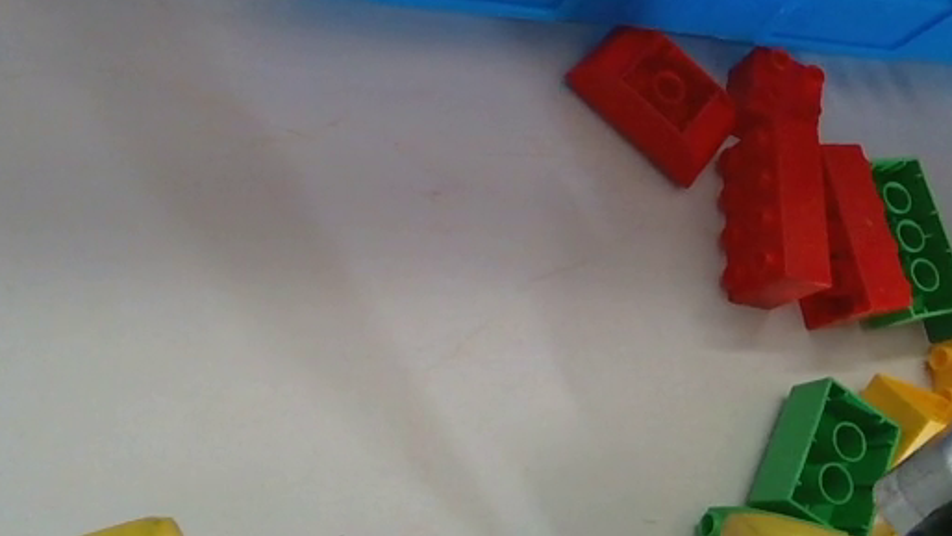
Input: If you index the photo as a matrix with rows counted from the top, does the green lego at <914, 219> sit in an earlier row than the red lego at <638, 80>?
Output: no
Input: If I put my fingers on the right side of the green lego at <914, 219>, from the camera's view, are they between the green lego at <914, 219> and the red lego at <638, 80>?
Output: no
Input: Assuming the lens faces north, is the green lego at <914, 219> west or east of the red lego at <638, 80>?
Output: east
